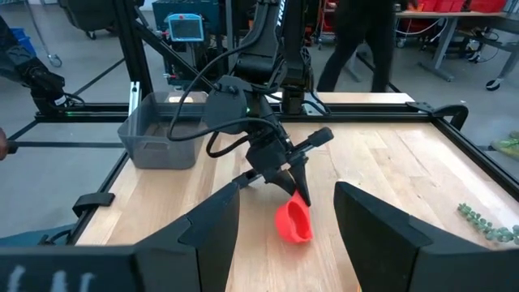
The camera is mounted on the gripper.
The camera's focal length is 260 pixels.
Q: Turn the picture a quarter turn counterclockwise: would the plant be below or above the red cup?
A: above
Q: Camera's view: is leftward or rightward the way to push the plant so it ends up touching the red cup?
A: leftward
